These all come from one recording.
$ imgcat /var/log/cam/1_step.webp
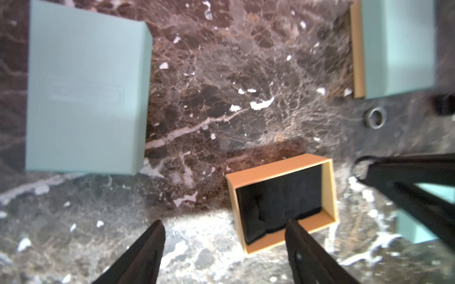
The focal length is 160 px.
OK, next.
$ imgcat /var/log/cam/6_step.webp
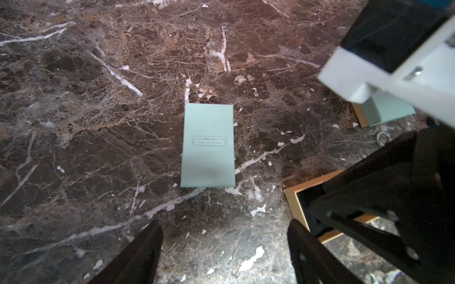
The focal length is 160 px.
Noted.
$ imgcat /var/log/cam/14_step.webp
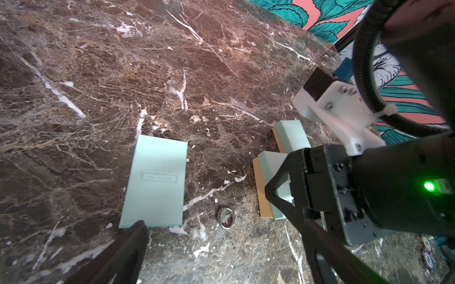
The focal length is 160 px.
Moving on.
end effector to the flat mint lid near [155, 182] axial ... 5.6 cm
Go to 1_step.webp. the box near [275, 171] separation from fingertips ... 5.2 cm
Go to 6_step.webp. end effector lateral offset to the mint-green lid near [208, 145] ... 1.5 cm to the left
